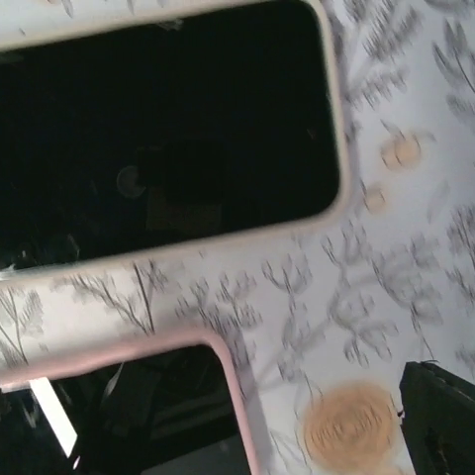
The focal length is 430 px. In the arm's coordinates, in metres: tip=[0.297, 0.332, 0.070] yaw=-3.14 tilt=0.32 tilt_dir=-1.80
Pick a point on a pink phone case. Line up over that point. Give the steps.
Pink phone case: pixel (73, 365)
Spot straight below the gripper: (191, 313)
Gap right in the picture ~ -0.042 m
Gap up in the picture ~ -0.016 m
Picture right, in the arm's axes = (cos(yaw), sin(yaw)) = (cos(-3.14), sin(-3.14)) = (-1.000, -0.002)
Picture up, in the arm's axes = (-sin(yaw), cos(yaw)) = (0.002, -1.000)
Move = gap right * picture right + gap up * picture up = -0.042 * (-1.000, -0.002) + (-0.016) * (0.002, -1.000) = (0.042, 0.016) m
Target = tip + move = (0.297, 0.332) + (0.042, 0.016) = (0.339, 0.348) m
Distance to move = sqrt(0.042**2 + 0.016**2) = 0.045 m
Lined up to begin with (within 0.02 m)? 0.045 >= 0.02, so no
